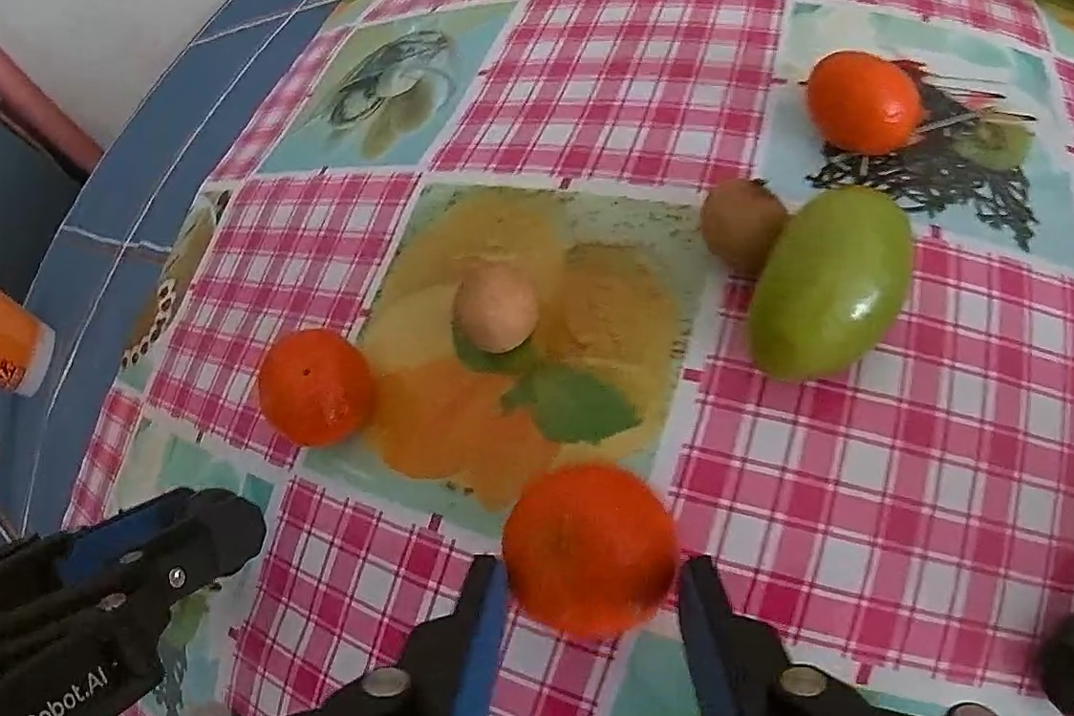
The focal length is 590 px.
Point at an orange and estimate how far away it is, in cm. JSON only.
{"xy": [590, 548], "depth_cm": 10.8}
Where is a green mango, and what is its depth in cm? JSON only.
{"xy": [835, 280], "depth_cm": 12.2}
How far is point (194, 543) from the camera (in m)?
0.127
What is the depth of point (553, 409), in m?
0.165
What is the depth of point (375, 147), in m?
0.226
